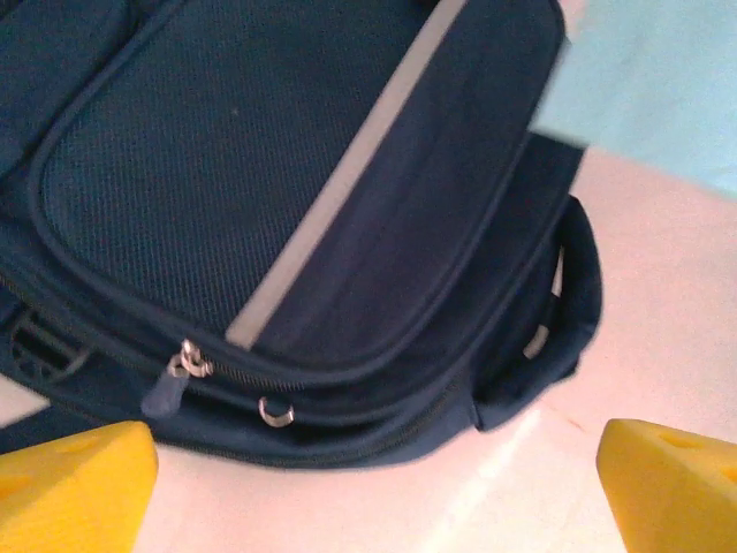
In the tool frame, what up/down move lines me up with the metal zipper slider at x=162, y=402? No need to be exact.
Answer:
Down: 49 mm
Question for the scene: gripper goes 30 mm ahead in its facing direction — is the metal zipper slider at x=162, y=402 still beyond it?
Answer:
Yes
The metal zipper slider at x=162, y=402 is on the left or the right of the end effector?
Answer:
Left
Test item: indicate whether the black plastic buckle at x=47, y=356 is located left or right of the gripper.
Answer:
Left
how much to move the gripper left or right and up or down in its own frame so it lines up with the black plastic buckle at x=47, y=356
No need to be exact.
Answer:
Left: 141 mm, then down: 43 mm
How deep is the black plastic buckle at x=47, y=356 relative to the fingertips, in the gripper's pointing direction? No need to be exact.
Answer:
89 mm
